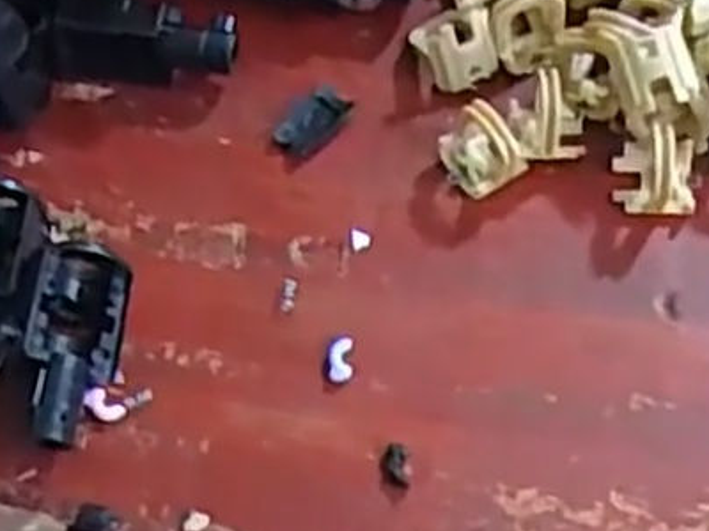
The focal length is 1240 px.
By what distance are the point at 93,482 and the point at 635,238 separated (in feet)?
0.521

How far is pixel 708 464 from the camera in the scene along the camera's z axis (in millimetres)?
309

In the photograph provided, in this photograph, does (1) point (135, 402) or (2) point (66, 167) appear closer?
(1) point (135, 402)

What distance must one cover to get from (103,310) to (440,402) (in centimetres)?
9.2

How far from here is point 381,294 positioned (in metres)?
0.336

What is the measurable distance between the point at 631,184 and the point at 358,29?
9.9 cm

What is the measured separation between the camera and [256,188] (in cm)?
35.7

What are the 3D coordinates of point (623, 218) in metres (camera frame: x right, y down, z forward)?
(0.074, -0.013, 0.341)

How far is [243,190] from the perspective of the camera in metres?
0.357

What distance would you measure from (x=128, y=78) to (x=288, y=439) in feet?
0.417

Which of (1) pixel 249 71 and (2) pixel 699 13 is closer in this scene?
(2) pixel 699 13

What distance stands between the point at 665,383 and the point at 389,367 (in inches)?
2.83

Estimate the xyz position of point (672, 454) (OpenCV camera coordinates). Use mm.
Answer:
(80, 48, 312)

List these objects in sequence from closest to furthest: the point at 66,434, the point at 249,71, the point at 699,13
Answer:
1. the point at 66,434
2. the point at 699,13
3. the point at 249,71

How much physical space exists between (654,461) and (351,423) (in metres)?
0.077

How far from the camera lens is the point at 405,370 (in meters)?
0.325

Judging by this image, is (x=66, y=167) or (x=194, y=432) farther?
(x=66, y=167)

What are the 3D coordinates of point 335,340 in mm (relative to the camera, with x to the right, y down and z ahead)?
(-5, 20, 330)

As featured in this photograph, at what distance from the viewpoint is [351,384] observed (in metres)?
0.325

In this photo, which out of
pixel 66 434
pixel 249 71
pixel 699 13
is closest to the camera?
pixel 66 434

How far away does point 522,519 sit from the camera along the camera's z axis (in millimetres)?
307

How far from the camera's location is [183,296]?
1.125 feet

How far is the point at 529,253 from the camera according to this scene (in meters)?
0.339
